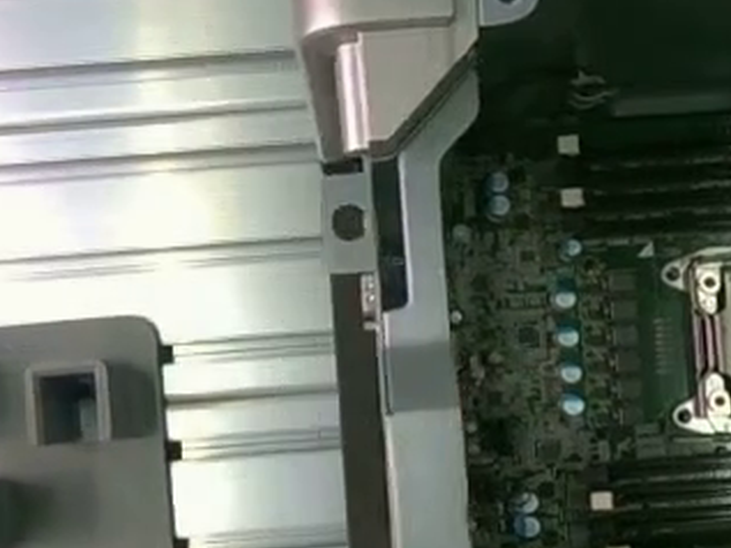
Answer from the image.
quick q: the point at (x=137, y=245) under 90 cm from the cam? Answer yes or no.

Yes

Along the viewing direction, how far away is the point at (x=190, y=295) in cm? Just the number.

37.7

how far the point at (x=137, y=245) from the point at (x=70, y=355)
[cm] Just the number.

5.2

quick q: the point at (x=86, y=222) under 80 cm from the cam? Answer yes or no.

Yes

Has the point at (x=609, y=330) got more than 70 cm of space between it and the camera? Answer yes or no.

No

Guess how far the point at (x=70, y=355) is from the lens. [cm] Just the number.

36.9

